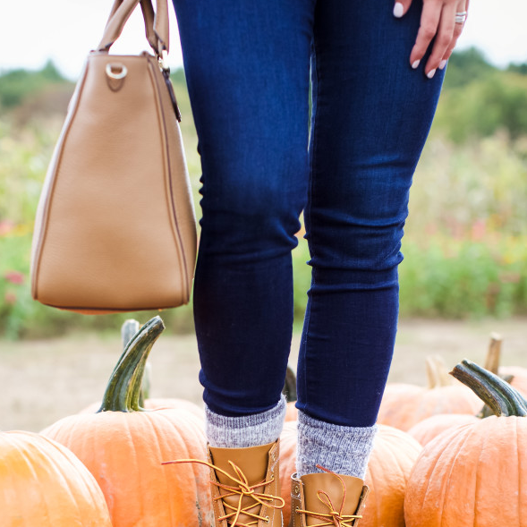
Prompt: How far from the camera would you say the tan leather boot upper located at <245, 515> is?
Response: 1.61m.

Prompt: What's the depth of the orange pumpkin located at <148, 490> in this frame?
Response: 1.70m.

